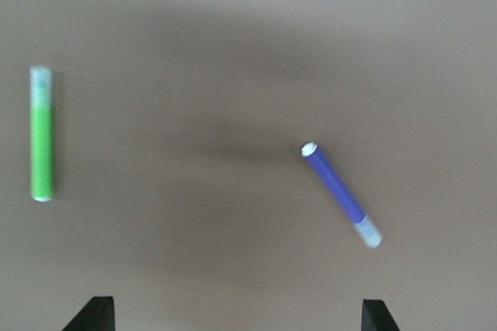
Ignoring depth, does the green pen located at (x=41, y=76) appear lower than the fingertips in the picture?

no

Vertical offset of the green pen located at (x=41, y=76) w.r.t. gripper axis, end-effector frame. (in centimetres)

up 10.9

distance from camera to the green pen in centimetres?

36.3

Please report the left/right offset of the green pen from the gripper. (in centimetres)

left 18.7

